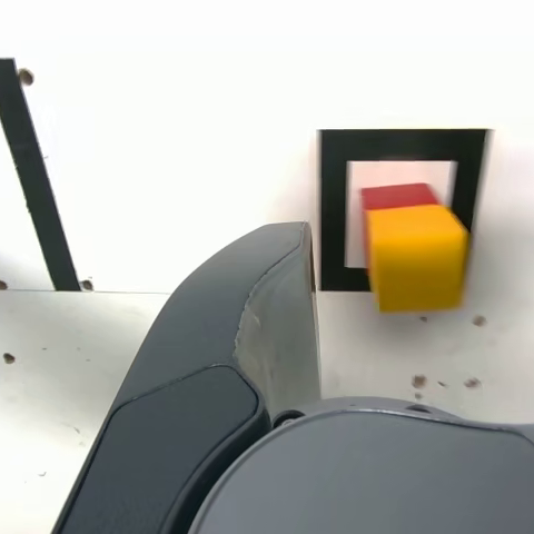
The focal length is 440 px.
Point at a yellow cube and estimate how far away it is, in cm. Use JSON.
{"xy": [417, 244], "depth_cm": 19.2}
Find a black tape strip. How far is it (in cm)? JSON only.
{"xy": [0, 71], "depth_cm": 24.5}
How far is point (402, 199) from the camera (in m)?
0.241
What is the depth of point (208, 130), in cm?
25.4
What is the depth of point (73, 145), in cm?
26.1
